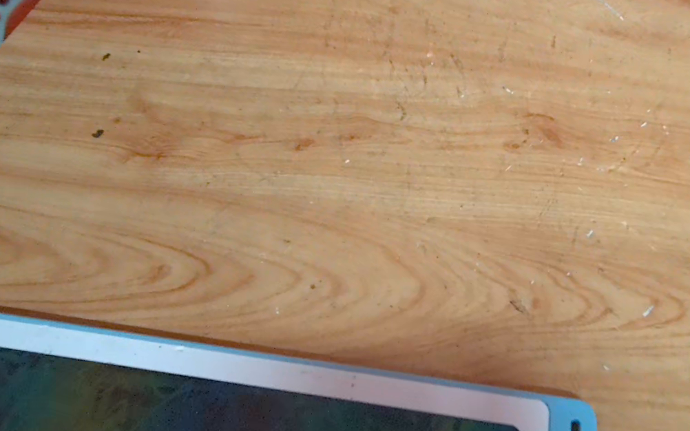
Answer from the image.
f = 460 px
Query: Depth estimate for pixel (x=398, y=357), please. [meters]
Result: The camera is 0.164 m from pixel (x=398, y=357).
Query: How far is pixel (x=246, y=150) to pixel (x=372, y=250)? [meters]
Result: I'd say 0.080 m.
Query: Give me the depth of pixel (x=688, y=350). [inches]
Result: 5.6 in from the camera.
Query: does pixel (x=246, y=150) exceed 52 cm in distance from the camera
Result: No.
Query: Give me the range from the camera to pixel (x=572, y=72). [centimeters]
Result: About 22.3 cm from the camera.
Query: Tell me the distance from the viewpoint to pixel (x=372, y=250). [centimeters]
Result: Around 19.0 cm.
